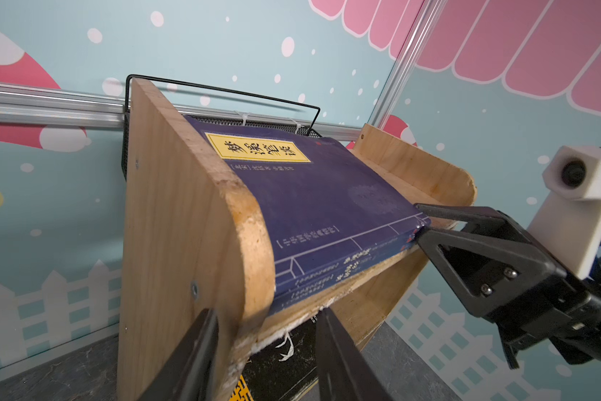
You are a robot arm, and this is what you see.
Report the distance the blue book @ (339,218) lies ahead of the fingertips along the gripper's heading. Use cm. About 7.4 centimeters
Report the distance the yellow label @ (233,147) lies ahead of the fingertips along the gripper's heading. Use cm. About 11.8 centimeters
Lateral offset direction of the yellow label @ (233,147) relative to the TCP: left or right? Left
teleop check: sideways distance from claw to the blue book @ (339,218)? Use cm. 5.1 centimeters to the right
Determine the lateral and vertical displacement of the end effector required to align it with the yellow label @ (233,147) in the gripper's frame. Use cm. 2.2 centimeters to the left, 2.8 centimeters up
